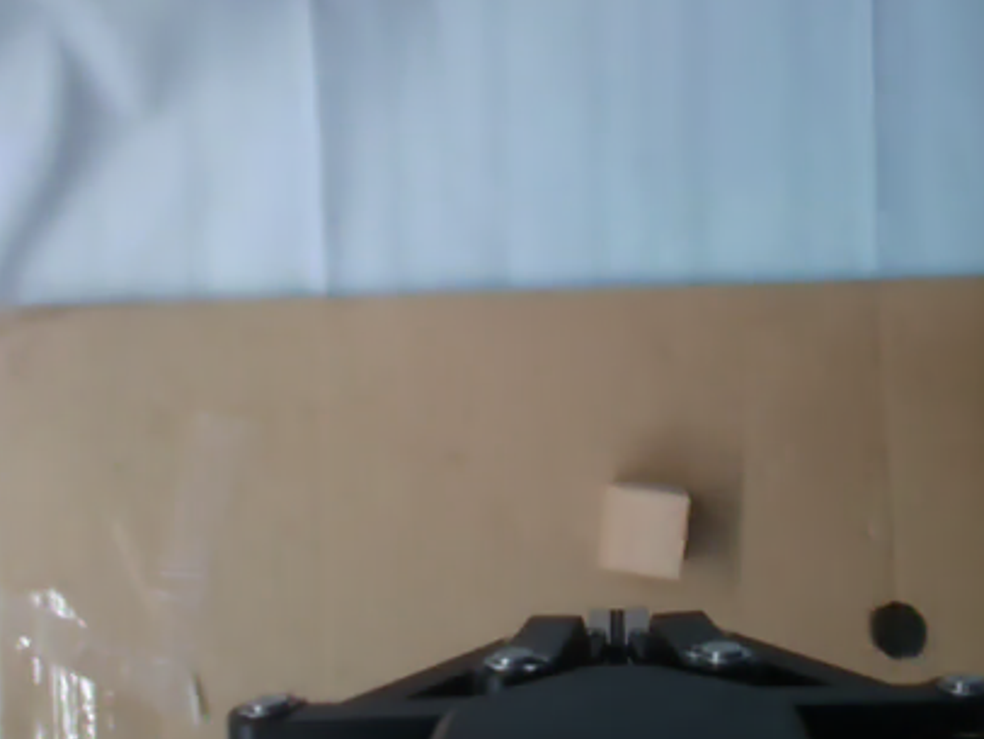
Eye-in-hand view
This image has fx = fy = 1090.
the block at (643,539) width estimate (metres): 0.030
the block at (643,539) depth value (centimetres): 39.0
